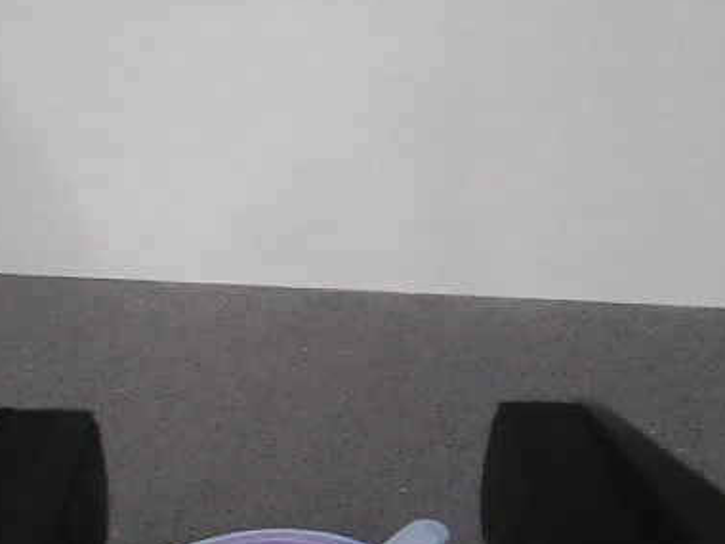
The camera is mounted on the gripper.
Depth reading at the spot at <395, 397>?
The camera is separated from the spot at <395, 397> by 0.644 meters.
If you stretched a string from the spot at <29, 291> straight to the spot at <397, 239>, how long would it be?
The Euclidean distance from the spot at <29, 291> to the spot at <397, 239> measures 0.364 meters.
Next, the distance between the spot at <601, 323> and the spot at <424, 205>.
Measured in 3D, the distance from the spot at <601, 323> to the spot at <424, 205> is 0.151 meters.
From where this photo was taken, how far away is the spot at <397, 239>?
The spot at <397, 239> appears at a camera distance of 0.737 meters.
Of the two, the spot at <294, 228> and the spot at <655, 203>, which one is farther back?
Of the spot at <294, 228> and the spot at <655, 203>, the camera is farther from the spot at <294, 228>.
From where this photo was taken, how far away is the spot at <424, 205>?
In camera coordinates, the spot at <424, 205> has a depth of 0.714 meters.
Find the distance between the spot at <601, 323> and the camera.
The estimated depth of the spot at <601, 323> from the camera is 0.682 meters.
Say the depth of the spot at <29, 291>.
Looking through the camera, the spot at <29, 291> is about 0.867 meters away.
